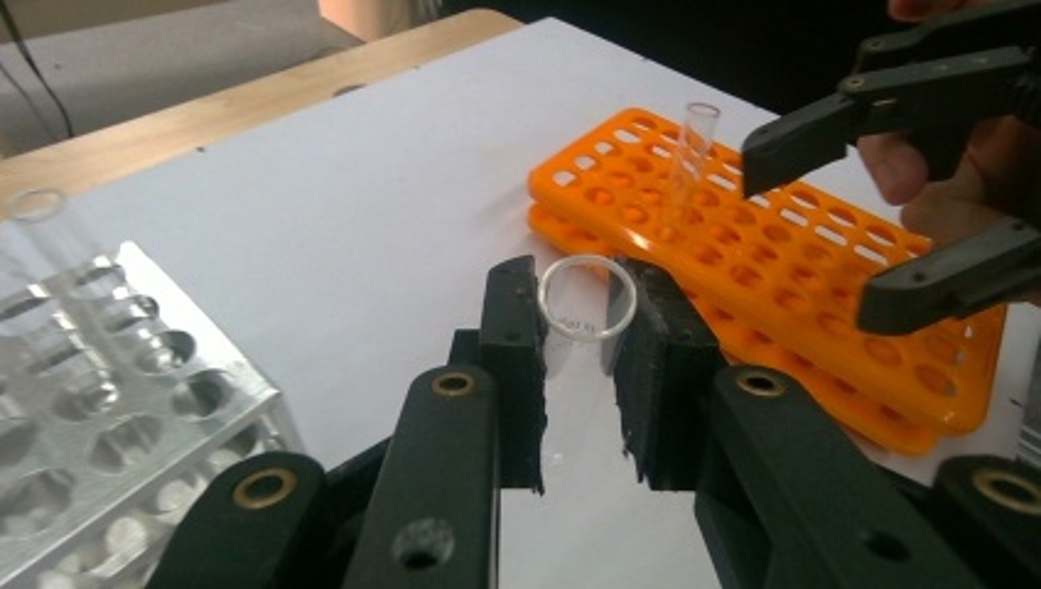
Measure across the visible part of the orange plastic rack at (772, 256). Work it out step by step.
Actual size: about 24.1 cm
Edges: (572, 143), (988, 395)
Apparent size = sqrt((988 - 572)^2 + (395 - 143)^2) = 486 px
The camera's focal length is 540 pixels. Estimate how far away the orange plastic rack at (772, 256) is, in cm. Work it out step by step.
Distance from the camera = focal length * actual size / apparent size = 540 * 24.1 / 486 = 26.8 cm
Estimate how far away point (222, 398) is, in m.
0.169
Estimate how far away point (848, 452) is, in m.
0.061
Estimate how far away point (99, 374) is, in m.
0.170
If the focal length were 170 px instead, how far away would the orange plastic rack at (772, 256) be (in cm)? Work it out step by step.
Distance from the camera = focal length * actual size / apparent size = 170 * 24.1 / 486 = 8.4 cm
